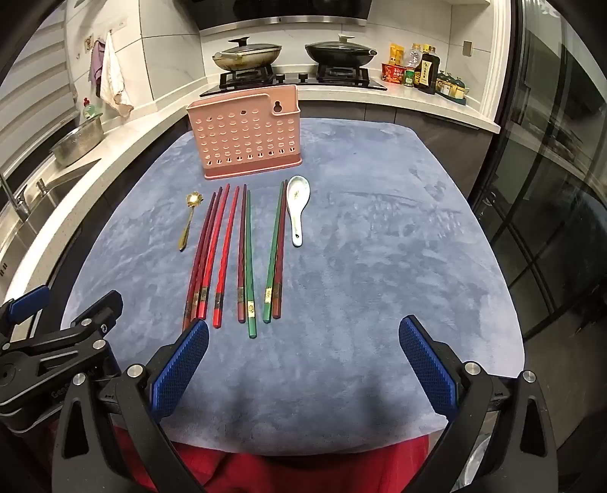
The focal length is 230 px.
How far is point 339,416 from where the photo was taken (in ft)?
0.567

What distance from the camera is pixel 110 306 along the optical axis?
4.42 inches

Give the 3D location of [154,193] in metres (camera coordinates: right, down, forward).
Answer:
(-0.301, -0.123, 0.391)

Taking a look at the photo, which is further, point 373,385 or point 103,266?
point 103,266

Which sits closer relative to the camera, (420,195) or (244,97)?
(244,97)

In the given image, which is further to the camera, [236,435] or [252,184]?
[252,184]

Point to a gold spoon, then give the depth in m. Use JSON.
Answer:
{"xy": [188, 219], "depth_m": 0.335}

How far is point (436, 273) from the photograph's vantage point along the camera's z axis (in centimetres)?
26.3

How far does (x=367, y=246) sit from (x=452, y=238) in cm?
14.0

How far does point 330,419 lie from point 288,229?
0.775 ft

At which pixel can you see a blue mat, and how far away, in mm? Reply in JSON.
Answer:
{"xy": [379, 265], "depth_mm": 274}

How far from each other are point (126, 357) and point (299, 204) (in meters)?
0.314

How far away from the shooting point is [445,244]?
0.963 feet

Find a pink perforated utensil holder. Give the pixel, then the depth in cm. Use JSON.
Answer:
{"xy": [244, 138], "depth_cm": 35.2}

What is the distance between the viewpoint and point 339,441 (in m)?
0.157

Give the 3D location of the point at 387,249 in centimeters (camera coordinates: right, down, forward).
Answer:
(10.5, -0.7, 28.9)

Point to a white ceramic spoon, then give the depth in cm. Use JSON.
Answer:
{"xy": [296, 206], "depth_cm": 33.5}

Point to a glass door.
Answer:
(550, 189)

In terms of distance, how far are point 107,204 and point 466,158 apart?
4.380 ft

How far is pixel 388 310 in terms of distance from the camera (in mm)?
237

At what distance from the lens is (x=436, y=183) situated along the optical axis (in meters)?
0.390

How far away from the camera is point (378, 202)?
13.73 inches
